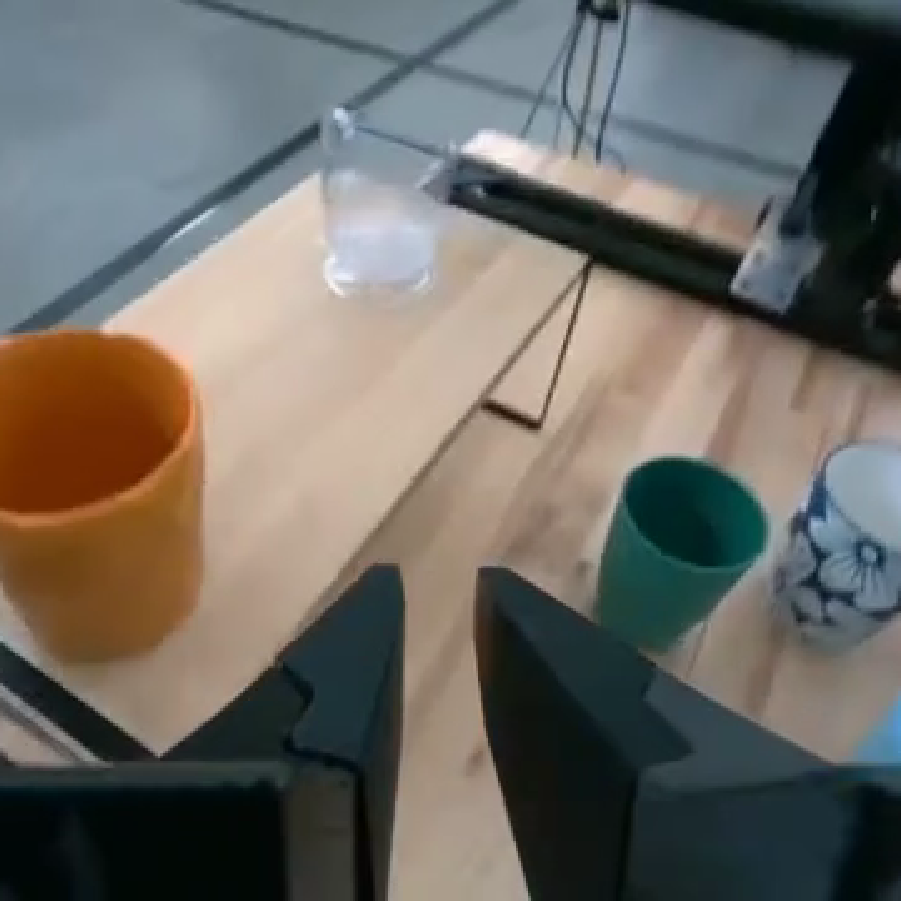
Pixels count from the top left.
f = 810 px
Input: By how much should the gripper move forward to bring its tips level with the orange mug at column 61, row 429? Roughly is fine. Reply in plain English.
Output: Approximately 19 cm.
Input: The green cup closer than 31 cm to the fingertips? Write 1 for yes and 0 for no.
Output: 0
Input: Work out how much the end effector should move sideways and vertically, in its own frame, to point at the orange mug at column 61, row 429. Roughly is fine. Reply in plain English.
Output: Move the gripper 13 cm left and 4 cm down.
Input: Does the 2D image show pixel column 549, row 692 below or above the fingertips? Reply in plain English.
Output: Pixel column 549, row 692 appears below the fingertips in the 2D image.
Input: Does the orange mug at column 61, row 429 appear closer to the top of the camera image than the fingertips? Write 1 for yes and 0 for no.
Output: 1.
